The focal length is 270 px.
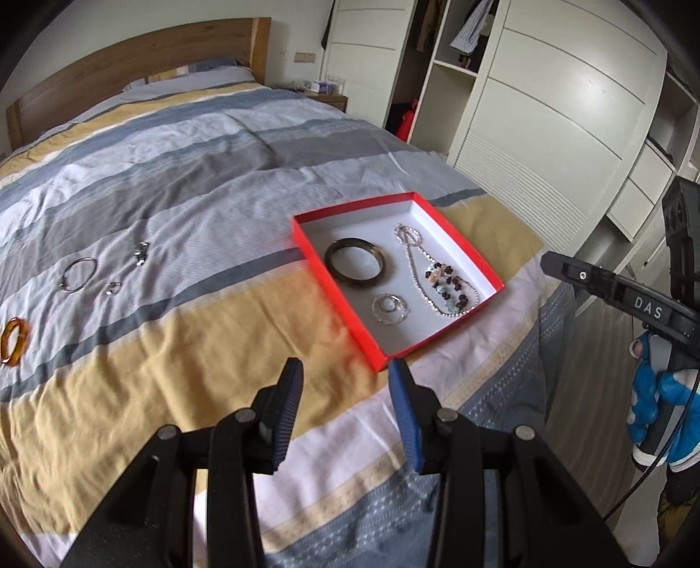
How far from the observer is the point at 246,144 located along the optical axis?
493 millimetres

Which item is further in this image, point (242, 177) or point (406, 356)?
point (242, 177)

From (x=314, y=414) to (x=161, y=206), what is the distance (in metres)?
0.39

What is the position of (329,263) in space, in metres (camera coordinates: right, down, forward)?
(-0.020, -0.037, 0.320)

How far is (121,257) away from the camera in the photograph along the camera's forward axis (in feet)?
0.90

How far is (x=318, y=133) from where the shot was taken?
0.59m

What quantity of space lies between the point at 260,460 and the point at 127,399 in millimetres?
219

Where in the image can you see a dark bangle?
[355,262]

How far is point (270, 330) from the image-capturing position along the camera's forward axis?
25.7cm

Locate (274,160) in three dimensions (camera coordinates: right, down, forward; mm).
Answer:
(-138, -260, 461)

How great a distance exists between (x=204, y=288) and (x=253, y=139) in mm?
420

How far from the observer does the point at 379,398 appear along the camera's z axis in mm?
224

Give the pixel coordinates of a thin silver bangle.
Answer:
(78, 274)

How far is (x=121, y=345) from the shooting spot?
20.4 centimetres

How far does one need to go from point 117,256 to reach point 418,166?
1.955 feet

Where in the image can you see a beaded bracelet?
(451, 286)

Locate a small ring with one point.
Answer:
[113,287]

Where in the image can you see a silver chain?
[411,258]

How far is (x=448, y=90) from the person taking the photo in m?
1.17

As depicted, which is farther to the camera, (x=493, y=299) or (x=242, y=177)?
(x=242, y=177)

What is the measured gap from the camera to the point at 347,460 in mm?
188

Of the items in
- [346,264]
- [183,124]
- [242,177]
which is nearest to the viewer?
[346,264]

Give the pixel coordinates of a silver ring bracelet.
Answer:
(390,308)
